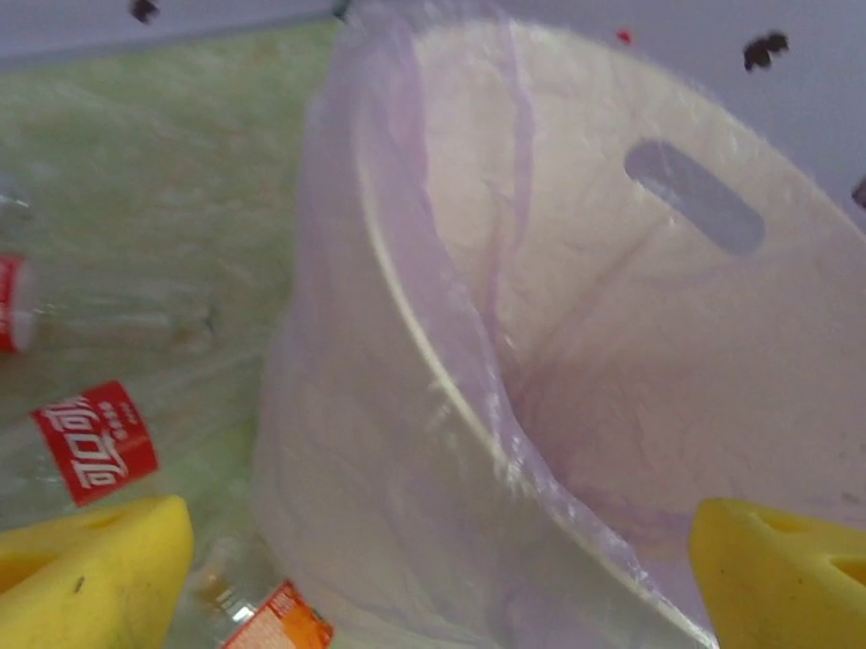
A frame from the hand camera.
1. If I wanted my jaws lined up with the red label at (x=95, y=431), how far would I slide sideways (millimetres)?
left 192
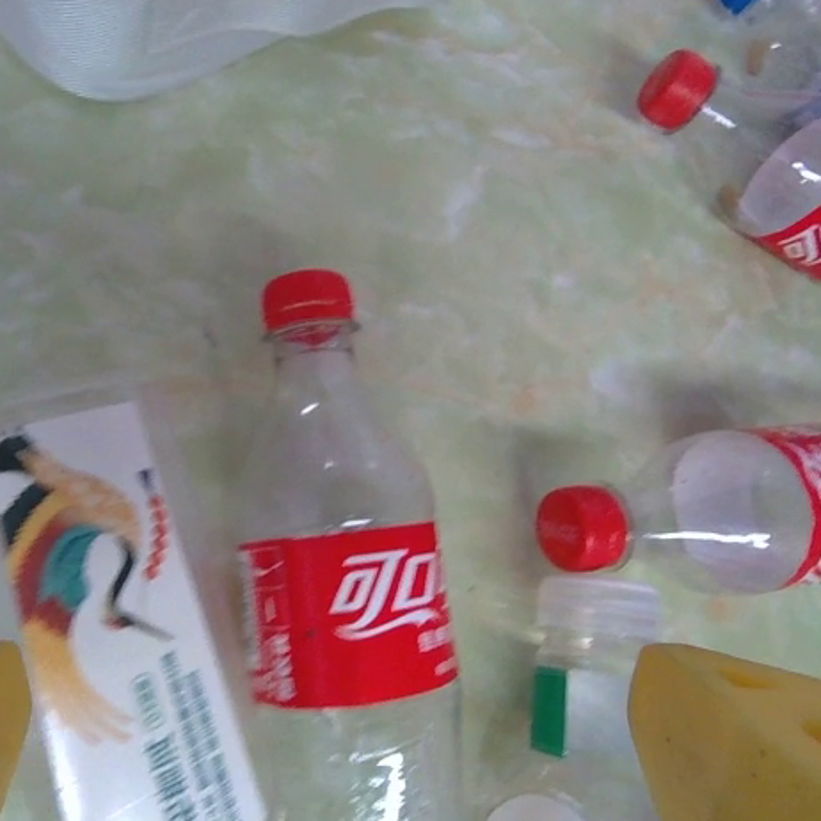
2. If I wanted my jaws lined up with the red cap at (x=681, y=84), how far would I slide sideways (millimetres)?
right 148
